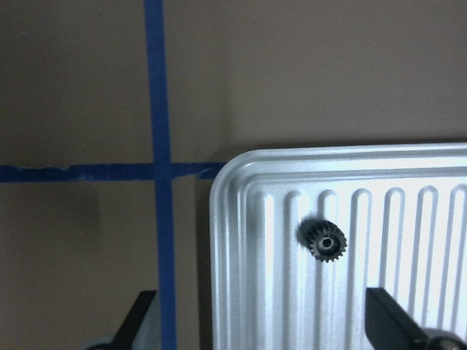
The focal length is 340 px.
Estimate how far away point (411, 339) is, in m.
0.11
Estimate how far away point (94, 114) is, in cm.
18.5
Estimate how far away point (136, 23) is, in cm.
17.8
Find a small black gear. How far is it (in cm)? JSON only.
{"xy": [326, 242], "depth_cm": 19.5}
